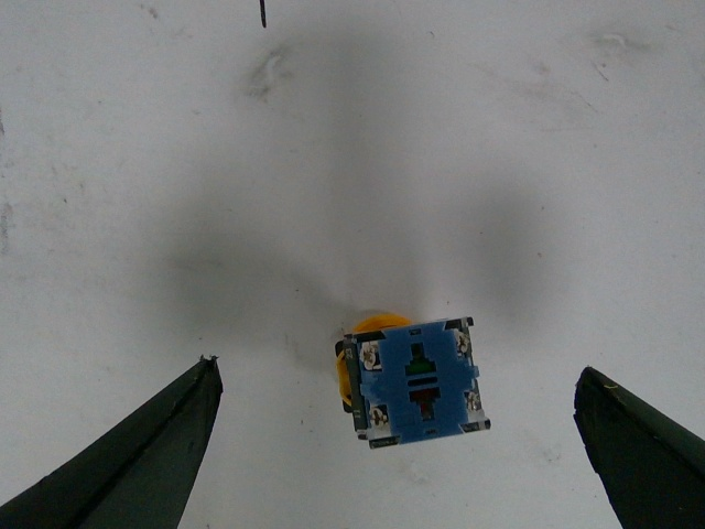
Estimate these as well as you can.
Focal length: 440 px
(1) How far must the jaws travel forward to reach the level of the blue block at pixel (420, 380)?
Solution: 0.9 cm
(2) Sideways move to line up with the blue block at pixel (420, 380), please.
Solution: right by 0.9 cm
